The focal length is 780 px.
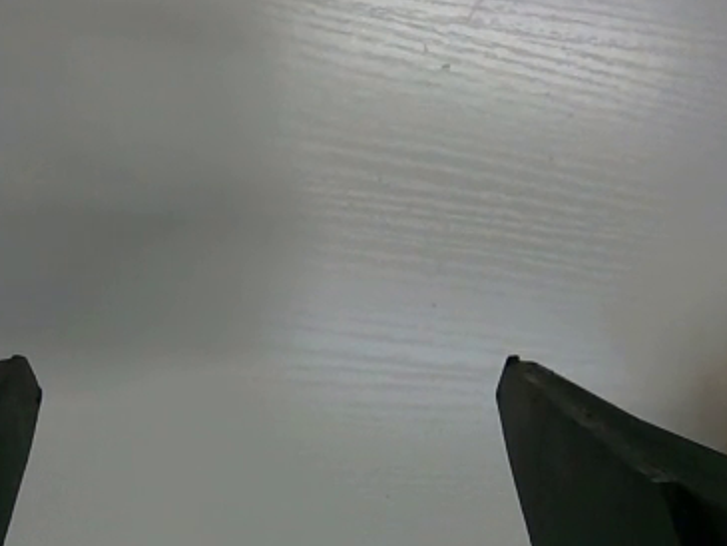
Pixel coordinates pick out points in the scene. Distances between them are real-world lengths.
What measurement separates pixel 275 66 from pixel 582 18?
88mm

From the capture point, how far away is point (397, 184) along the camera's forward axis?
229 mm

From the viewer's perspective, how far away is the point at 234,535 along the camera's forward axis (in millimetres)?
262

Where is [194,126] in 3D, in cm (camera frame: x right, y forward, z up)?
(-4.6, 20.9, 4.0)

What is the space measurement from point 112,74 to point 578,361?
0.573 ft

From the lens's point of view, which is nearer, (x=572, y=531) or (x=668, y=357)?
(x=572, y=531)

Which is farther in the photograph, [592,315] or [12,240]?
[592,315]

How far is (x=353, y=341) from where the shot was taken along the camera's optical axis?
0.245m

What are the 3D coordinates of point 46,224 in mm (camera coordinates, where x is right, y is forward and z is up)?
(-87, 208, 13)

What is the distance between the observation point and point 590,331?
0.873ft

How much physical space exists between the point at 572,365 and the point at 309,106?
0.417ft

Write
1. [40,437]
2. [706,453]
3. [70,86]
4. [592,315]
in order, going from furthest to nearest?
[592,315], [40,437], [70,86], [706,453]

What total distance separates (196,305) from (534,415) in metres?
0.124

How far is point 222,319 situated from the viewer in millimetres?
232

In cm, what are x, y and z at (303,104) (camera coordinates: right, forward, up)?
(-1.7, 21.4, 4.6)

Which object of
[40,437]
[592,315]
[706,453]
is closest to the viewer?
[706,453]

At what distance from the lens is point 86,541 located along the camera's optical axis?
0.816 ft

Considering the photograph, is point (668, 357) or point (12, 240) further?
point (668, 357)

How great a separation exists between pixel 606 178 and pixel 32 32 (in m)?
0.170

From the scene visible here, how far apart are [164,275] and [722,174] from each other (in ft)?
0.580

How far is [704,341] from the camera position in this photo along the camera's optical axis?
0.279 meters

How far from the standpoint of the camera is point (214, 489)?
253mm

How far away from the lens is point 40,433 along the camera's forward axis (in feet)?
0.756
